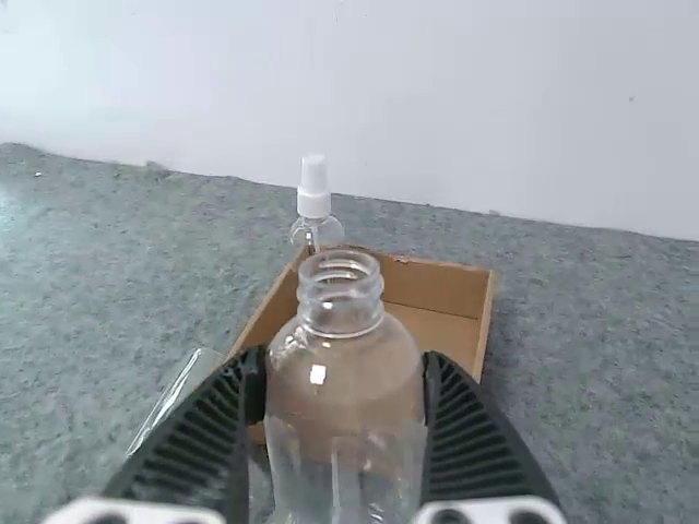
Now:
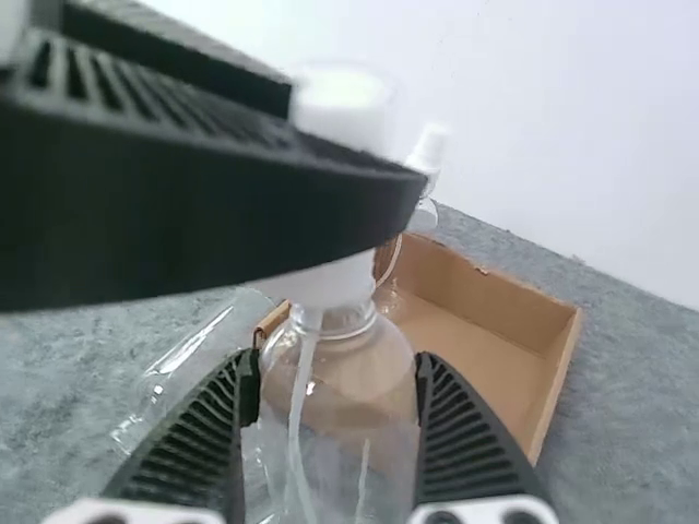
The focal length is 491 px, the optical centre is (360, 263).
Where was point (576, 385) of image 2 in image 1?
[511, 335]
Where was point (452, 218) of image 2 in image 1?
[374, 208]
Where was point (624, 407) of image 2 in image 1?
[555, 342]
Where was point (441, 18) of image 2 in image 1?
[305, 28]
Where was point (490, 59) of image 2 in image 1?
[361, 55]
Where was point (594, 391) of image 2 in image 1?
[528, 335]
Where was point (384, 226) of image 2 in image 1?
moved
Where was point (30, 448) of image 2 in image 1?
out of view
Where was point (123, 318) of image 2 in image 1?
[89, 404]
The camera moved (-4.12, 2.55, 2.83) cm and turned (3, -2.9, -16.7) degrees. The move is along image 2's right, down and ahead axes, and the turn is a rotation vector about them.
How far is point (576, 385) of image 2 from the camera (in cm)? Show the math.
Match in image 1: (511, 335)
Lens distortion: small
Corrected for the turn = (511, 335) rotated by (-3, 2.9, 16.7) degrees = (508, 408)
Shift in x = 508 - 576 = -68 px
Pixels from centre = 508 - 360 = 148 px
Depth = (focal length * move right - pixels from centre * move ahead) / shift = (491 * (-4.12) - 148 * 2.83) / (-68) = (-2022.92 - 418.84) / (-68) = -2441.76 / (-68) = 35.9 cm
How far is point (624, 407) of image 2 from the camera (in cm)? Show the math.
Match in image 1: (555, 342)
Lens distortion: small
Corrected for the turn = (555, 342) rotated by (-3, 2.9, 16.7) degrees = (551, 429)
Shift in x = 551 - 624 = -73 px
Pixels from centre = 551 - 360 = 191 px
Depth = (focal length * move right - pixels from centre * move ahead) / shift = (491 * (-4.12) - 191 * 2.83) / (-73) = (-2022.92 - 540.53) / (-73) = -2563.45 / (-73) = 35.1 cm
